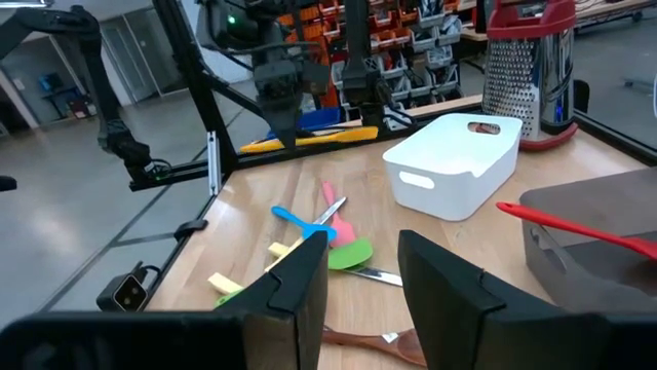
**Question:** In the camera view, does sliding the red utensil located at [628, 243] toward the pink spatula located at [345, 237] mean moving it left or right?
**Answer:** Left.

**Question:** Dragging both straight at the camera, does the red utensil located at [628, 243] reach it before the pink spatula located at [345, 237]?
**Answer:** Yes.

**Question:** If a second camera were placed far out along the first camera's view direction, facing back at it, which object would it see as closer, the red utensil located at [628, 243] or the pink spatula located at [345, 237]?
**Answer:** The pink spatula.

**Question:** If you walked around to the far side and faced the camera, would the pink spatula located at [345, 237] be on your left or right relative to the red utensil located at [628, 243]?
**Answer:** Right.

